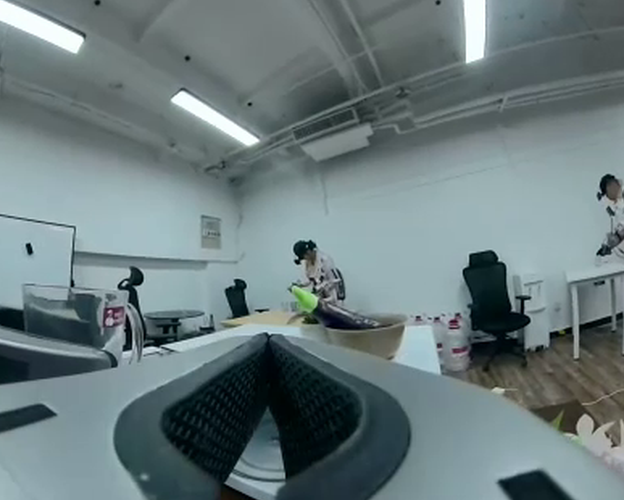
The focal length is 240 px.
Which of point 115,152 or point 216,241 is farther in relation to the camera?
point 216,241

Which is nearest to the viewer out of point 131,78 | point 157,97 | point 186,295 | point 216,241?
point 131,78

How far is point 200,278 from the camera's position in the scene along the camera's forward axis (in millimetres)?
3804

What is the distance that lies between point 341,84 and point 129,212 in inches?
134.49

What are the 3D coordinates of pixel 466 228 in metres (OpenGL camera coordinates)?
(1.988, 0.236, -2.929)

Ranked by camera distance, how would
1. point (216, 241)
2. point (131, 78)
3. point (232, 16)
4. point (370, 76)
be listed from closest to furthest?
point (232, 16) < point (131, 78) < point (370, 76) < point (216, 241)

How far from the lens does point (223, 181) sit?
4.39m

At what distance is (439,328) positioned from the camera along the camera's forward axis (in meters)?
2.68

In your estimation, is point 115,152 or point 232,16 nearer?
point 232,16

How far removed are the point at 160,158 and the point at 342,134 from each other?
277.3 centimetres

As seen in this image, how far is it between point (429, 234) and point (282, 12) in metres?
3.10

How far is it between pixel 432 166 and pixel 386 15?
1.99 m

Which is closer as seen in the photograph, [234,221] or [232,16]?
[232,16]

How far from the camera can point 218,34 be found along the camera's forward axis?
1.81 m

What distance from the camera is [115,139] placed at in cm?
246.2

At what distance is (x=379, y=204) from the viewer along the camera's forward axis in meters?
3.46

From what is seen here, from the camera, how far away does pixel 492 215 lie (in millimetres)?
2780

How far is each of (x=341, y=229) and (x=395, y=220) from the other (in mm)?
816

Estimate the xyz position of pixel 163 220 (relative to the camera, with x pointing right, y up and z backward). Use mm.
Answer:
(-2207, 412, -3201)

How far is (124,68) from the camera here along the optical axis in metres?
1.73

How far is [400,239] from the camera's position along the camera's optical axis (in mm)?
3306

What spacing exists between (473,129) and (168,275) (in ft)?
15.89

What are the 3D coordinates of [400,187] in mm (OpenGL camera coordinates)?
(1266, 850, -3331)
